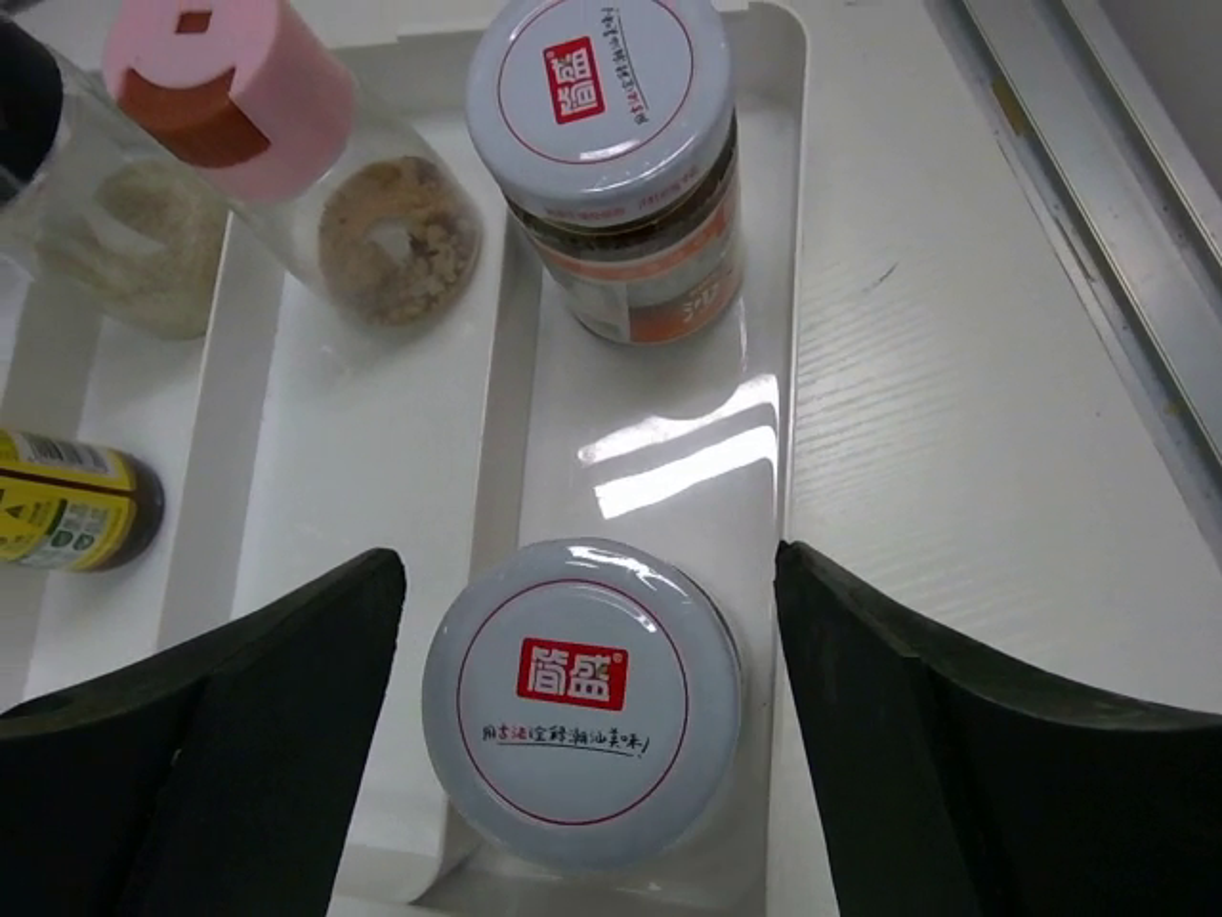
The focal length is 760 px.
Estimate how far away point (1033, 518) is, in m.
0.219
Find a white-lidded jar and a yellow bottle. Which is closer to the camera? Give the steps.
White-lidded jar: pixel (583, 698), depth ≈ 13.6 cm
Yellow bottle: pixel (65, 509), depth ≈ 23.1 cm
Compare the depths: 13.6 < 23.1
Answer: white-lidded jar
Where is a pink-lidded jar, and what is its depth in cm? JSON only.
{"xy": [289, 153], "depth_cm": 18.1}
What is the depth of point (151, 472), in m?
0.273
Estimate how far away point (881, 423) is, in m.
0.232
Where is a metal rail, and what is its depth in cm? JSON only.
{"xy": [1089, 211], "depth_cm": 24.4}
